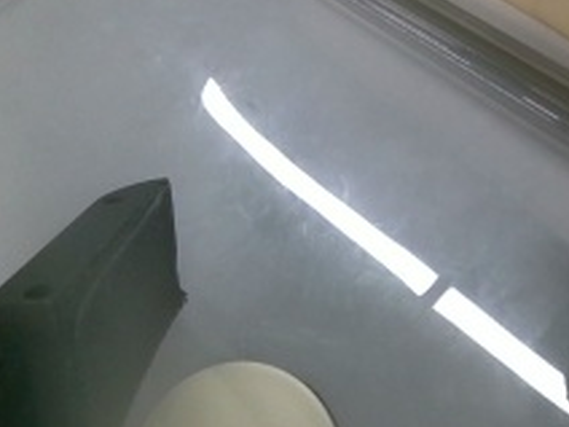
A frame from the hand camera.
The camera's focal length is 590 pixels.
From where the picture was taken, pixel 476,294 is about one hundred eight millimetres away.
Between pixel 554,60 and pixel 546,374, the one that lies farther from the camera is pixel 554,60.
Comparing pixel 234,143 with pixel 516,323, the nearer to the camera is pixel 516,323.
Pixel 226,417 appears at a camera distance of one hundred four millimetres.
The estimated distance from pixel 476,294 to pixel 554,60 is fifty-eight millimetres.
Pixel 489,337 has a depth from the camera of one hundred four millimetres.
